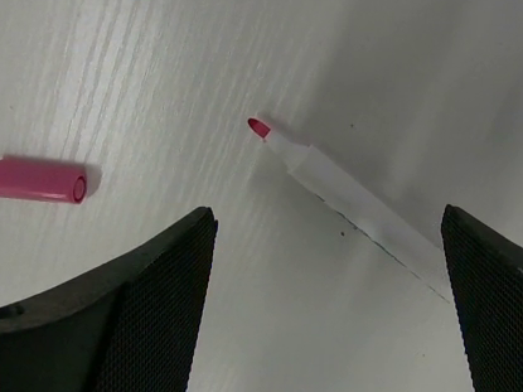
Left or right of the claw is the red pen cap at column 10, row 178? Tell me briefly.
=> Hmm, left.
what sideways move puts the gripper in line with the white pen at column 318, row 174? Tell me briefly.
=> Maybe 0.3 centimetres to the left.
The white pen at column 318, row 174: how far in front of the fingers, along the direction the hand points? Tell me briefly.
=> About 2.4 centimetres along the axis.
Along the viewing direction, how far away is the red pen cap at column 10, row 178? Tell me briefly.
=> Roughly 16.5 centimetres.
